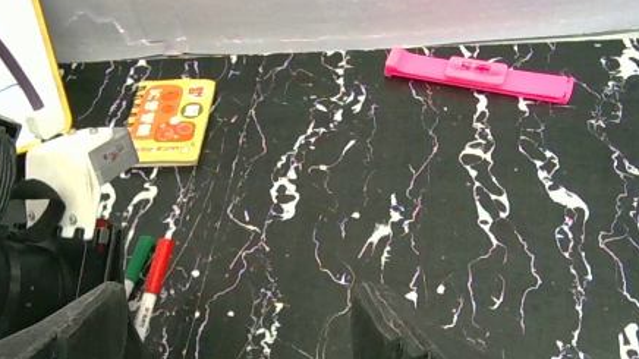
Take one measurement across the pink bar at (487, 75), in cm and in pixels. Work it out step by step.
Real size ≈ 15.7 cm
Edge pixels: (388, 59), (571, 90)
Apparent size = √((571 - 388)² + (90 - 59)²) = 186 px
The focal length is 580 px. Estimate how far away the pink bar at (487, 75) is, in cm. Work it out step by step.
Distance = focal length × real size / apparent size = 580 × 15.7 / 186 = 49.0 cm
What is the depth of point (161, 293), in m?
0.46
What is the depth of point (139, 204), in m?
0.51
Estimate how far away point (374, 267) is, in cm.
43.3
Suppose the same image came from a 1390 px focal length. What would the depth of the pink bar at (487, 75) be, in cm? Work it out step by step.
Distance = focal length × real size / apparent size = 1390 × 15.7 / 186 = 117.3 cm
